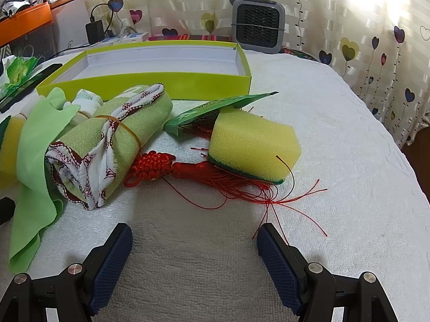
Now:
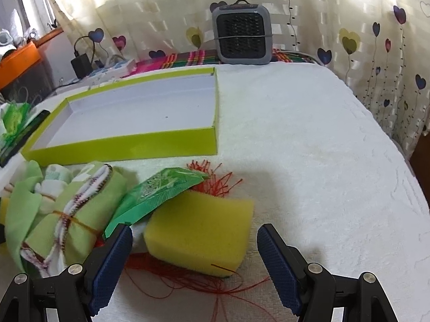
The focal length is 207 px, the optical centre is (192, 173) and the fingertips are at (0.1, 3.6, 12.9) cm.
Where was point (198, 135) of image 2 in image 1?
[234, 82]
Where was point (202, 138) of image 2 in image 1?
[238, 86]
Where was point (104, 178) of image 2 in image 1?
[158, 92]
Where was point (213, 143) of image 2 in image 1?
[247, 91]
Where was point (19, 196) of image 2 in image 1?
[43, 111]
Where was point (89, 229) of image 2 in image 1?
[135, 137]
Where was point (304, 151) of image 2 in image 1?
[315, 115]
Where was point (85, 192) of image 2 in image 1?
[136, 102]
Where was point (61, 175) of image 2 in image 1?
[95, 98]
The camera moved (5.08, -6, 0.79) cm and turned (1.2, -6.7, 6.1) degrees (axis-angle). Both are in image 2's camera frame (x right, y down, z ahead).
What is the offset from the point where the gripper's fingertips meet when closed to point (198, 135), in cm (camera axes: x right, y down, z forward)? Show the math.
In image 1: (234, 82)
Lens distortion: too large to triangulate
Depth ≈ 17.9 cm
Right of the camera = (x - centre x) · depth / focal length = (198 - 192) · 17.9 / 207 = 0.5 cm
Down from the camera = (y - centre y) · depth / focal length = (135 - 173) · 17.9 / 207 = -3.3 cm
From the fingertips = (right, down, depth) - fingertips = (0.5, -3.3, 17.9) - (0.1, 3.6, 12.9) = (0.4, -6.9, 5.0) cm
Would the fingertips close on that exact spot? no
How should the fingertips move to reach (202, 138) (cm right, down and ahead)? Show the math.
In image 1: (238, 86)
Lens distortion: too large to triangulate
Depth ≈ 18.2 cm
Right of the camera = (x - centre x) · depth / focal length = (202 - 192) · 18.2 / 207 = 0.9 cm
Down from the camera = (y - centre y) · depth / focal length = (138 - 173) · 18.2 / 207 = -3.1 cm
From the fingertips = (right, down, depth) - fingertips = (0.9, -3.1, 18.2) - (0.1, 3.6, 12.9) = (0.8, -6.7, 5.3) cm
Would the fingertips close on that exact spot? no
